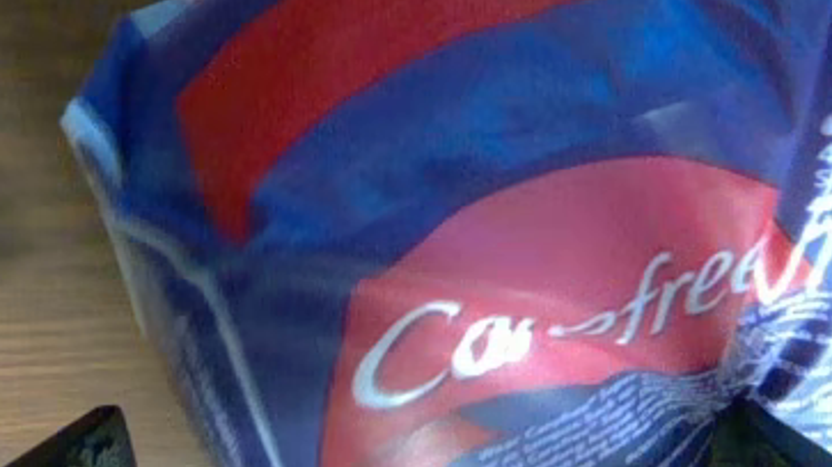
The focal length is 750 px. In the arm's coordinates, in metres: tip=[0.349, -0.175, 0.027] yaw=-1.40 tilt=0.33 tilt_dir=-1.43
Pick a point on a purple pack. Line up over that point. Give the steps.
Purple pack: pixel (631, 147)
Where the gripper would land: (418, 442)
Error right in the picture ~ 0.017 m
Error up in the picture ~ 0.044 m
Picture right, in the arm's axes = (cos(yaw), sin(yaw)) = (cos(-1.40), sin(-1.40)) = (0.170, -0.985)
Picture up, in the arm's axes = (-sin(yaw), cos(yaw)) = (0.985, 0.170)
Move = error right * picture right + error up * picture up = 0.017 * (0.170, -0.985) + 0.044 * (0.985, 0.170) = (0.046, -0.009) m
Target = tip + move = (0.349, -0.175) + (0.046, -0.009) = (0.395, -0.184) m
Distance to move = sqrt(0.046**2 + (-0.009)**2) = 0.047 m
Lined up already (within 0.02 m)? 0.047 >= 0.02, so no
